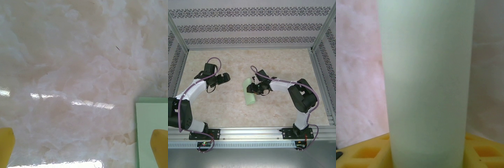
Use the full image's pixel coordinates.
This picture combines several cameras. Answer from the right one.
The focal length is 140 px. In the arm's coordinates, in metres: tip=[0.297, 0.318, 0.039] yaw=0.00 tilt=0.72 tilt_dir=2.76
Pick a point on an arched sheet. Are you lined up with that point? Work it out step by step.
Arched sheet: pixel (426, 80)
Going straight down, the gripper lands at: (449, 122)
Offset right in the image ≈ 0.020 m (measured parallel to the ground, though from here the point appears left of the landing spot)
Offset up in the image ≈ 0.044 m
Image right, in the arm's axes = (cos(yaw), sin(yaw)) = (cos(0.00), sin(0.00)) = (1.000, 0.000)
Image up, in the arm's axes = (-sin(yaw), cos(yaw)) = (0.000, 1.000)
Move = offset right × image right + offset up × image up = 0.020 × (1.000, 0.000) + 0.044 × (0.000, 1.000) = (0.020, 0.044) m
New position = tip + move = (0.297, 0.318) + (0.020, 0.044) = (0.317, 0.362) m
Length of the move = √(0.020² + 0.044²) = 0.048 m
Lined up (within 0.02 m)? 0.048 ≥ 0.02, so no
